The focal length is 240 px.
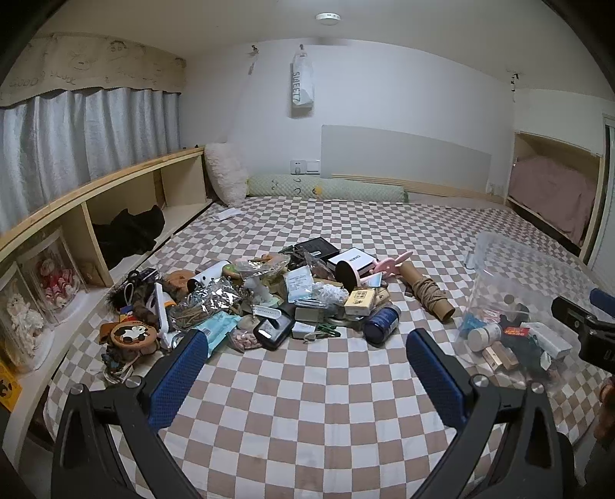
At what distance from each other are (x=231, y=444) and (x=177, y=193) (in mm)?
1124

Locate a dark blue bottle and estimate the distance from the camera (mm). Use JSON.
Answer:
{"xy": [381, 321], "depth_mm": 424}

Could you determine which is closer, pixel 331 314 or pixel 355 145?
pixel 331 314

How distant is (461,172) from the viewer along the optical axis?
3.924ft

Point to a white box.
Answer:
[352,261]

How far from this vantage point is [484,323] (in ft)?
1.112

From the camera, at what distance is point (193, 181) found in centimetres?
99.8

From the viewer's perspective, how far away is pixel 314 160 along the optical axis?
4.111 feet

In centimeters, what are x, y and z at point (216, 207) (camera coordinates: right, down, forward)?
(-42.6, -27.1, 106.3)

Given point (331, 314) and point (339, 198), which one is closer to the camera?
point (331, 314)

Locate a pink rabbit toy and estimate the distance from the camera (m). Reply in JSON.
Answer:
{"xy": [390, 265], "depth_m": 0.594}

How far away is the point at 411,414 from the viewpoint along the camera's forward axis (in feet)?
0.945

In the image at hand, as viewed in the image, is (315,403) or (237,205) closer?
(315,403)

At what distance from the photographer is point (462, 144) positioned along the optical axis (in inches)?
43.18

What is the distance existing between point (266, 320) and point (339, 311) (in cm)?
15.8

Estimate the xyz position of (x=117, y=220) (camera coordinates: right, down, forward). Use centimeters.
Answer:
(-61.6, -14.0, 58.6)

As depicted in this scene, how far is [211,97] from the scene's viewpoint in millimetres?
1058

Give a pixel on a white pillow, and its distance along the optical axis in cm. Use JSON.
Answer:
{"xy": [225, 179], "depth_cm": 101.6}

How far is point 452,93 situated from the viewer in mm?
931

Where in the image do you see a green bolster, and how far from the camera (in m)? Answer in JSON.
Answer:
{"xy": [327, 188], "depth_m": 1.216}

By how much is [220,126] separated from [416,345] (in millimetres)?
1467

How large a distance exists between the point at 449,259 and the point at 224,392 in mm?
765
